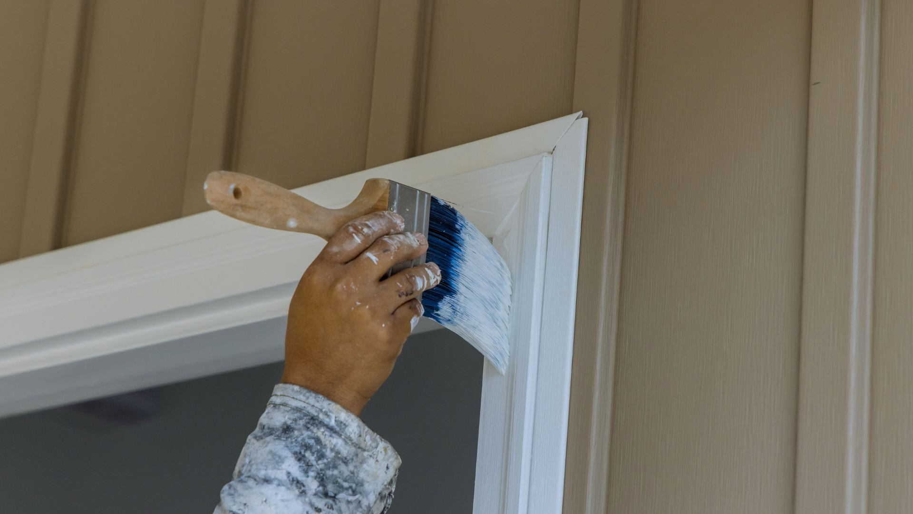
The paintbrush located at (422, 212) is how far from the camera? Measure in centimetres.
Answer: 105 cm.
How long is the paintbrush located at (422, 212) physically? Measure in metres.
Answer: 0.25 m.
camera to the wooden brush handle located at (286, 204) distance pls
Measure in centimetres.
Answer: 97 cm.
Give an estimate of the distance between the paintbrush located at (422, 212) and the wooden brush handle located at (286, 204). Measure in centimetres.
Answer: 12 cm.
